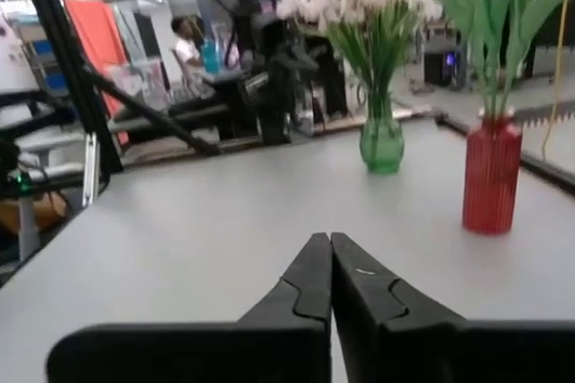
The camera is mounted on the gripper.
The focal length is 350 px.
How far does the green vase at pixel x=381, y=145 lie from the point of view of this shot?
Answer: Somewhere near 55.9 centimeters.
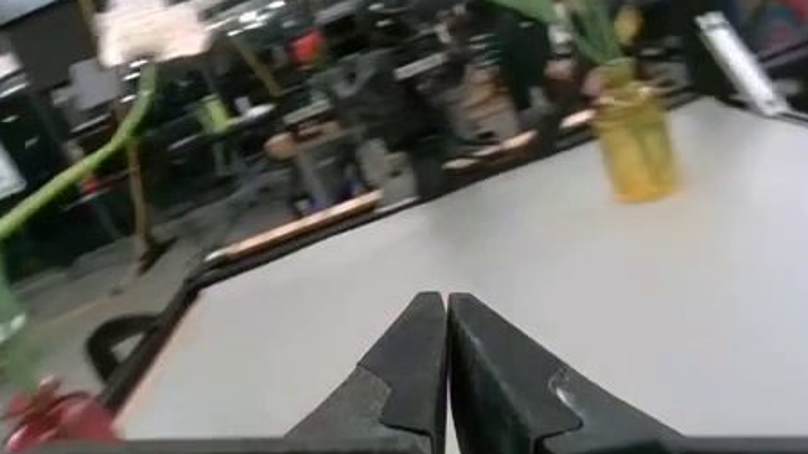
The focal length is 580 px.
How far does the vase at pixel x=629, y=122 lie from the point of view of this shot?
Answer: Somewhere near 52.6 centimeters.
